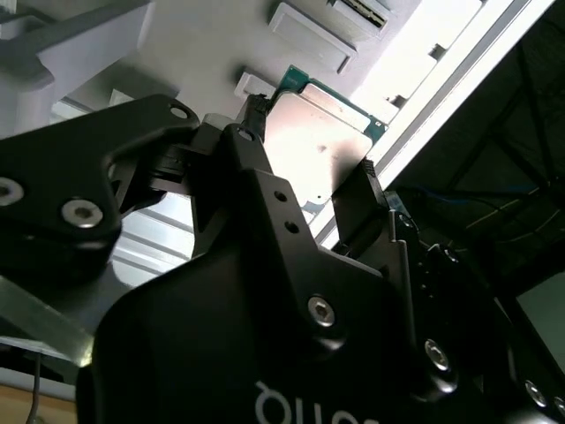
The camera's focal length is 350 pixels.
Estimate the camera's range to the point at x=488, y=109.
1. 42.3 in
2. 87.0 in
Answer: 1
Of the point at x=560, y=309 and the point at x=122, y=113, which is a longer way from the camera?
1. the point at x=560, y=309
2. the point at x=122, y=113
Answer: 1
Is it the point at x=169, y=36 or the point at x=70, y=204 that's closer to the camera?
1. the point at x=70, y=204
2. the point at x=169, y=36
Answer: 1
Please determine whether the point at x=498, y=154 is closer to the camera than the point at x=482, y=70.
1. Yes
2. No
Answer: 2
